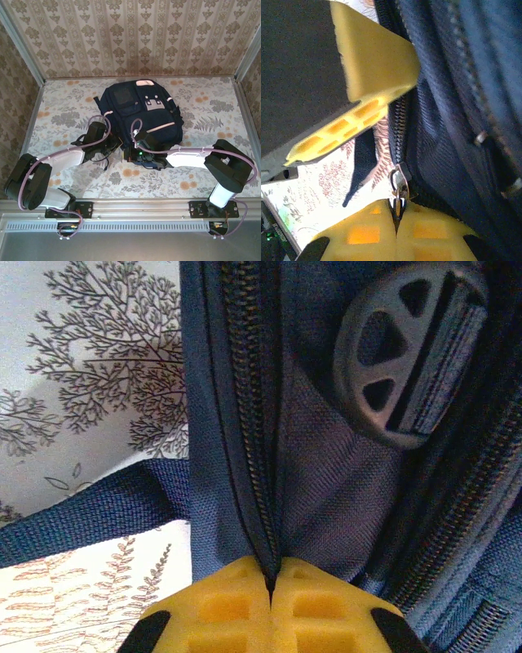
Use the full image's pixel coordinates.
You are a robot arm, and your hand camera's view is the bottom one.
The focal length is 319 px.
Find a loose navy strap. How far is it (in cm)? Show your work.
Position in the image: (97, 513)
Edge pixels: (86, 488), (101, 541)
Span in pixels = √((101 - 86)² + (541 - 488)²) = 55 px
Actual span ≈ 1.9 cm
Distance = focal length · actual span / span in pixels = 319 · 1.9 / 55 = 11.0 cm
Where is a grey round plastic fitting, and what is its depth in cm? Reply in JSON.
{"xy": [404, 343], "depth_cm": 7.5}
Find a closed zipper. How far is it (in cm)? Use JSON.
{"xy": [241, 416], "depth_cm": 7.4}
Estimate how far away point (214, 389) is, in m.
0.07
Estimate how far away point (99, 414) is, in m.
0.10
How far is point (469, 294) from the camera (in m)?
0.07
